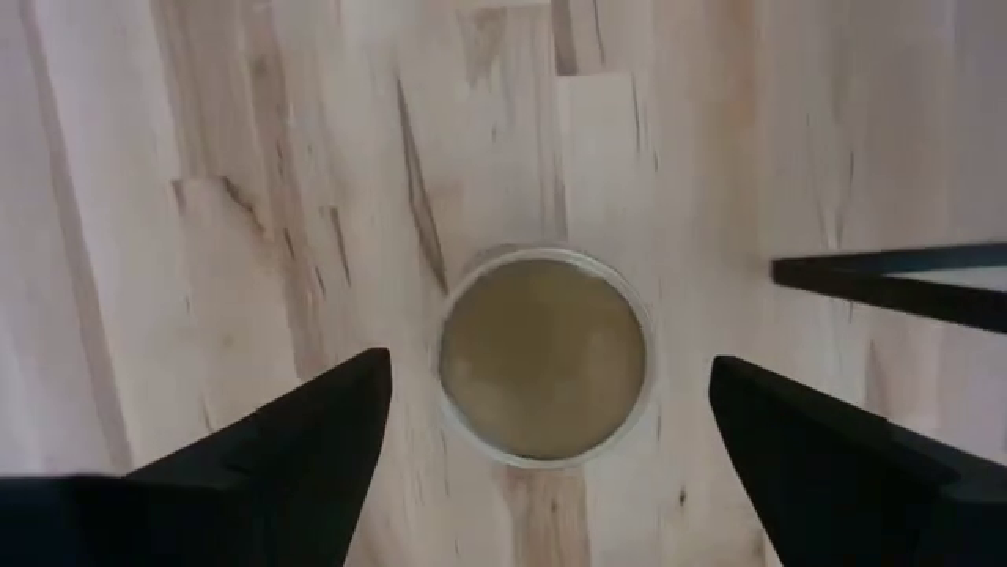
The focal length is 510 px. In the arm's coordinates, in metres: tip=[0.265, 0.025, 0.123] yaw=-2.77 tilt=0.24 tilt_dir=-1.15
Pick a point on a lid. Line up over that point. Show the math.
Lid: pixel (542, 355)
Going straight down, the gripper lands at: (549, 349)
Error right in the image ≈ -0.002 m
Error up in the image ≈ -0.002 m
Image right, in the arm's axes = (cos(yaw), sin(yaw)) = (cos(-2.77), sin(-2.77)) = (-0.932, -0.363)
Image up, in the arm's axes = (-sin(yaw), cos(yaw)) = (0.363, -0.932)
Move = error right · image right + error up · image up = -0.002 · (-0.932, -0.363) + (-0.002) · (0.363, -0.932) = (0.001, 0.003) m
Goal = tip + move = (0.265, 0.025) + (0.001, 0.003) = (0.266, 0.028) m
Length of the move = √(0.001² + 0.003²) = 0.003 m
Already lined up (within 0.02 m)? 0.003 < 0.02, so yes
